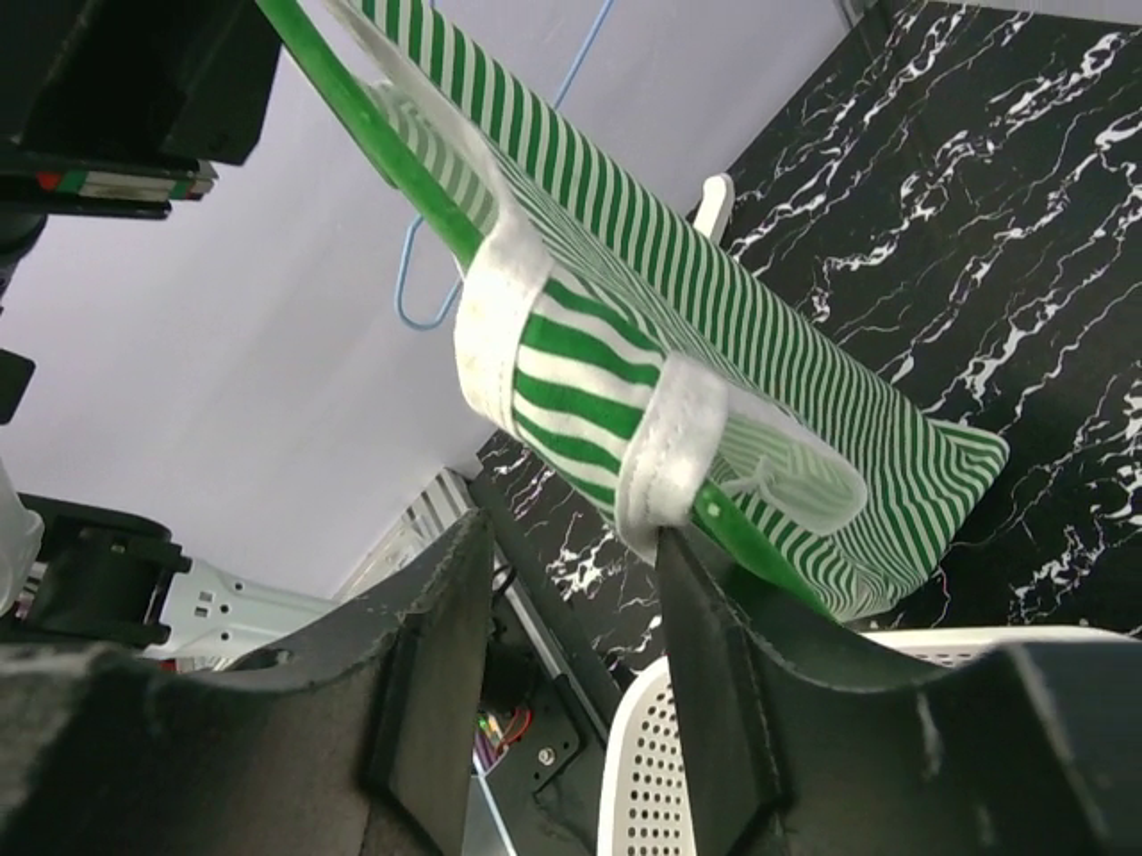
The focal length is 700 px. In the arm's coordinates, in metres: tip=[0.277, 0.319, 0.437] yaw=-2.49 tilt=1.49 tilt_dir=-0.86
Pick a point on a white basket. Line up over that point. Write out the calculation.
White basket: pixel (645, 810)
Spot straight below the gripper: (979, 772)
Error right in the image ≈ -0.213 m
Error up in the image ≈ -0.009 m
Image right, in the arm's axes = (cos(yaw), sin(yaw)) = (cos(-2.49), sin(-2.49)) = (-0.795, -0.606)
Image up, in the arm's axes = (-sin(yaw), cos(yaw)) = (0.606, -0.795)
Move = error right · image right + error up · image up = -0.213 · (-0.795, -0.606) + (-0.009) · (0.606, -0.795) = (0.164, 0.136) m
Goal = tip + move = (0.277, 0.319) + (0.164, 0.136) = (0.441, 0.455) m
Distance to move = √(0.164² + 0.136²) = 0.213 m
Lined up to begin with (within 0.02 m)? 0.213 ≥ 0.02, so no
